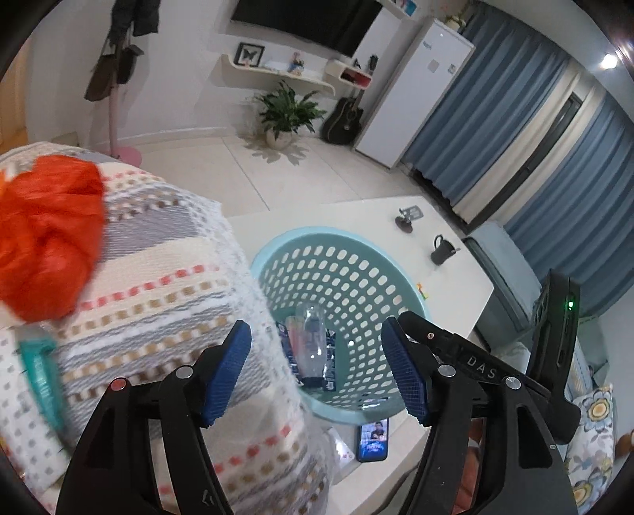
[request] Say the depth of the potted plant located at x=288, y=114. (in meters) Just the number.
[reply] 1.46
[request] Is the white fridge located at x=416, y=103 in front of the pale tiled floor located at x=253, y=170, as seen from the camera?
[reply] no
[request] The spot at x=401, y=116 — depth? (in meters) Just the number.
[reply] 1.95
[request] So how far away from us is the spot at x=264, y=97 in this picture? (in meters) Just the number.
[reply] 1.46
[request] Of the two, the spot at x=346, y=156 and the spot at x=311, y=428, which is closest to the camera?
[reply] spot at x=311, y=428
[request] Judge whether the spot at x=522, y=219 lies more than 4 m away from the camera.
[reply] no
